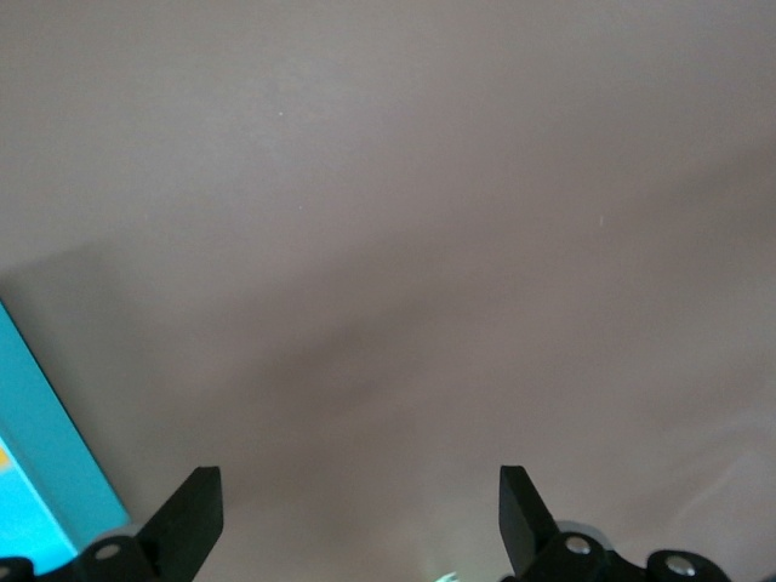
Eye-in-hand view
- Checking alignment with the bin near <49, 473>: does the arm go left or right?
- Left.
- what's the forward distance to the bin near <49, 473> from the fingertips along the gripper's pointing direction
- 25.0 centimeters.
